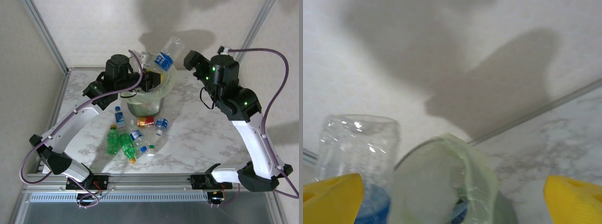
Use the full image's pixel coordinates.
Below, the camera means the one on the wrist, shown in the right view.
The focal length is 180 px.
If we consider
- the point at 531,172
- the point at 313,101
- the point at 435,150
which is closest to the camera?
the point at 435,150

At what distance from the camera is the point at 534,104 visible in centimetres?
67.1

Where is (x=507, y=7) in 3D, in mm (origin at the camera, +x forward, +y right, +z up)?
(448, 135, 259)

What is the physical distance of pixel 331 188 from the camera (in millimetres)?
75

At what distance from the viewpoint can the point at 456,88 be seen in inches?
23.38

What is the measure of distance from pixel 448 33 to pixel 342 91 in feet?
1.220

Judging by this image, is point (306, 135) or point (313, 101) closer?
point (313, 101)

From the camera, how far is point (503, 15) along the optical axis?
45.8 cm

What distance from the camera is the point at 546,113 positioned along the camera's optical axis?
2.097 ft

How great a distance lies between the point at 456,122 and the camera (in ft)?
2.294

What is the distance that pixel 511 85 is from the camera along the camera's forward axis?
0.606m

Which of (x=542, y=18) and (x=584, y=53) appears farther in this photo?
(x=584, y=53)

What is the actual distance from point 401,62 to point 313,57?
9.11 inches

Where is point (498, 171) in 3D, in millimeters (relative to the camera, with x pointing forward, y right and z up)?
(613, 154, -192)

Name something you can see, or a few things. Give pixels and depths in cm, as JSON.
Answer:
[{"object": "bin", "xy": [475, 177], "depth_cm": 30.7}]

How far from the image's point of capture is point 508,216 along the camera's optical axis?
1.440ft

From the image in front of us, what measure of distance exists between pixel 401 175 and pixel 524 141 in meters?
0.412

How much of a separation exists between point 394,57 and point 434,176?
35.4 cm
